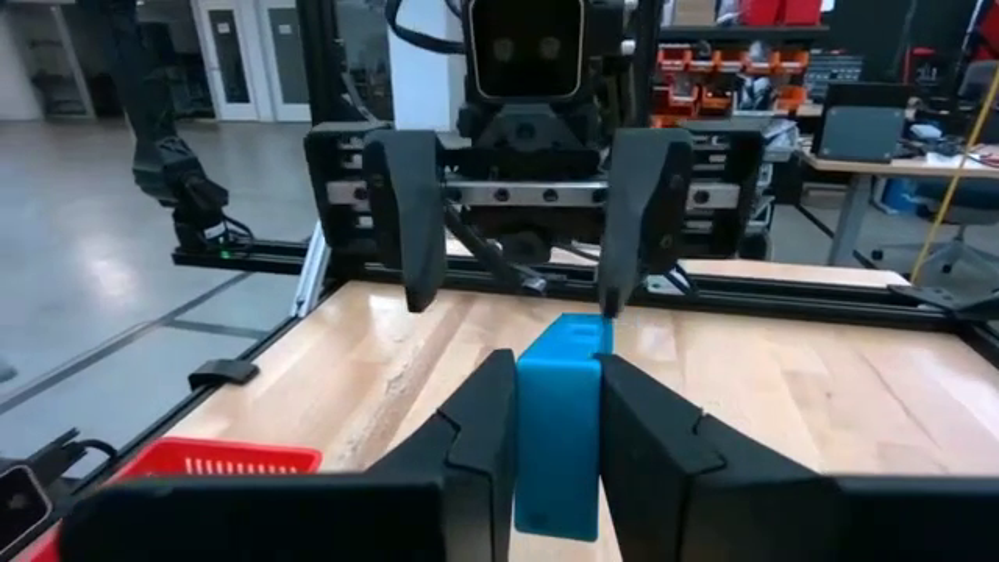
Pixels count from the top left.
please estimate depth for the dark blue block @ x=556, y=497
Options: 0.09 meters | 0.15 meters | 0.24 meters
0.09 meters
